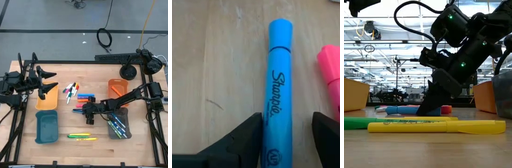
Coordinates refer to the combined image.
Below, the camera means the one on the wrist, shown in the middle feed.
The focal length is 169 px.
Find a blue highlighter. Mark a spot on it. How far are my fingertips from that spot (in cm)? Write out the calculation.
Where the fingertips would meet: at (285, 118), depth ≈ 10.9 cm
Blue highlighter: at (278, 89), depth ≈ 9.7 cm
Ahead = object depth - fingertip depth = 9.7 - 10.9 = -1.2 cm
Right of the fingertips ≈ -0.5 cm
Down from the fingertips ≈ -1.9 cm
Total distance = √(ahead² + right² + down²) = √((-1.2)² + (-0.5)² + (-1.9)²) = 2.3 cm
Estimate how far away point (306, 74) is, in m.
0.117
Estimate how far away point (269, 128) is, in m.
0.090
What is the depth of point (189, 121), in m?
0.097
